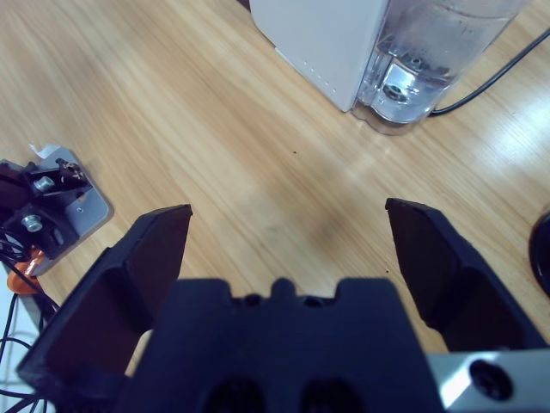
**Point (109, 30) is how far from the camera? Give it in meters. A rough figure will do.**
around 0.34 meters

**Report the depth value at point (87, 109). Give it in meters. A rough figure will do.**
around 0.31 meters

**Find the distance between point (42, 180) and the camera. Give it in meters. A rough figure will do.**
around 0.25 meters

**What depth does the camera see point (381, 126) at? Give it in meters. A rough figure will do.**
around 0.28 meters

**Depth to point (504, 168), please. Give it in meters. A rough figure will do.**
around 0.27 meters

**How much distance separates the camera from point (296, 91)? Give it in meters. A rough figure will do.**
around 0.31 meters

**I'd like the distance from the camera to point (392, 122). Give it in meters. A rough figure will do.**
around 0.27 meters

